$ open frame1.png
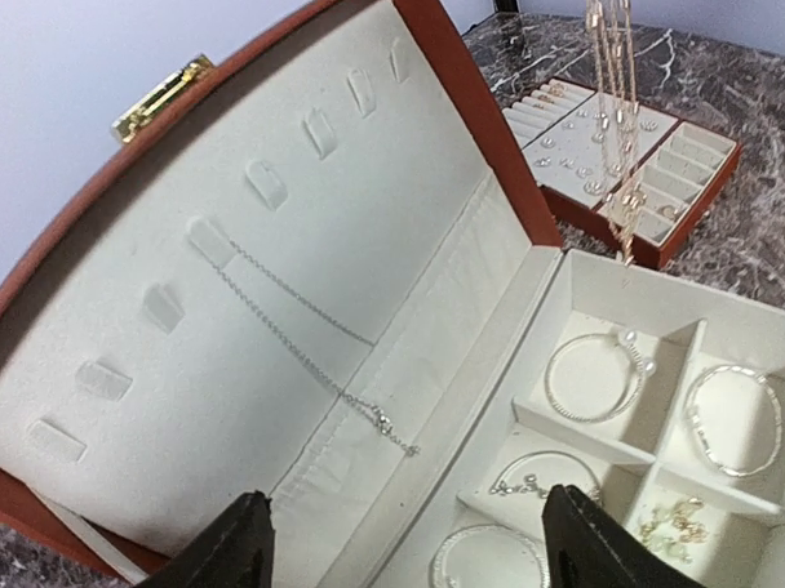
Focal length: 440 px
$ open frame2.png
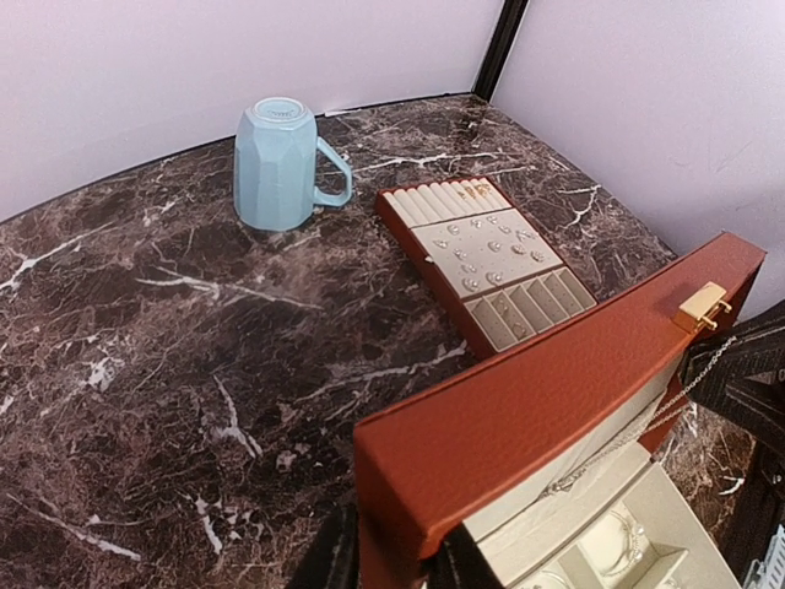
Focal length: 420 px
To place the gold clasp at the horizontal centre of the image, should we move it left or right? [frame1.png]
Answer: Right
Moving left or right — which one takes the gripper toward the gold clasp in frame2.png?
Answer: Right
